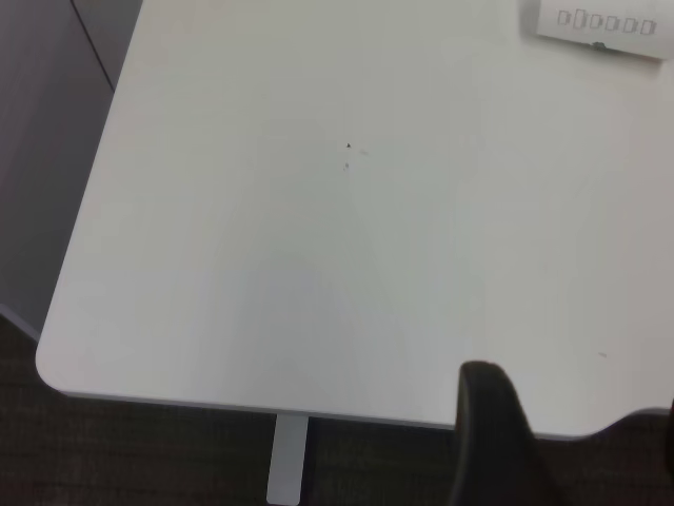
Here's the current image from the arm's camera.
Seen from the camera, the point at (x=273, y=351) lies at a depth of 47.8 centimeters.
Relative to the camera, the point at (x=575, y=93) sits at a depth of 57.6 centimeters.
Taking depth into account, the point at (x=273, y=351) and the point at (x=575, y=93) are 35.0 centimeters apart.
